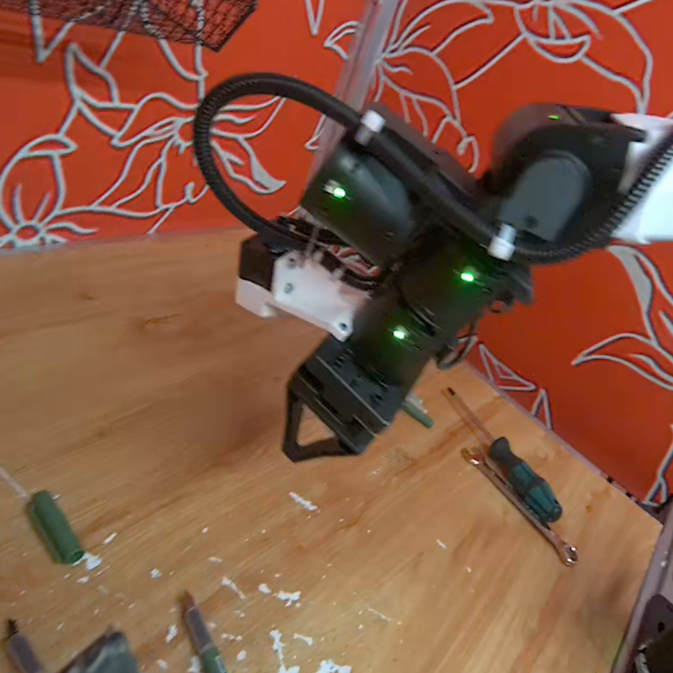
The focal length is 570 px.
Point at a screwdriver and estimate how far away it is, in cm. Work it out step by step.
Location: (531, 487)
Endpoints: (450, 401), (559, 518)
Span in pixels = sqrt((559 - 450)^2 + (518 - 401)^2) = 160 px
True span: about 19.3 cm
Distance from the camera = focal length * true span / span in pixels = 570 * 19.3 / 160 = 68.8 cm
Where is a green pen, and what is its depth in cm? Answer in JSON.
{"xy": [206, 652], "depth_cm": 38.7}
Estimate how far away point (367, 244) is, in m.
0.319
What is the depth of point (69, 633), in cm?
36.4
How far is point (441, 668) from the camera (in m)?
0.452
